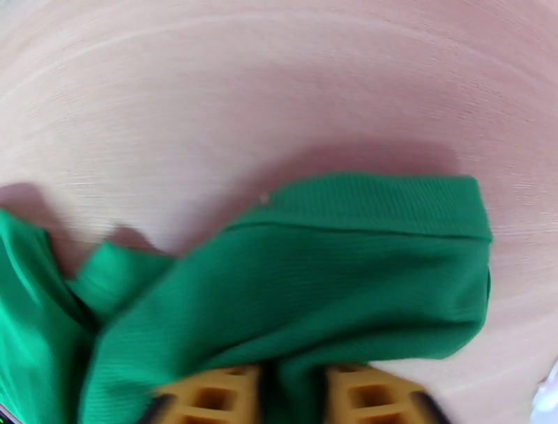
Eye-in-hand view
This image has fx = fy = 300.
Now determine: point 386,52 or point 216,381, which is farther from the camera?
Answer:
point 386,52
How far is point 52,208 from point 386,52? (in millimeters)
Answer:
163 mm
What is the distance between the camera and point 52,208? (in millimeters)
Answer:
106 mm
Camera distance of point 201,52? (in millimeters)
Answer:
94 mm
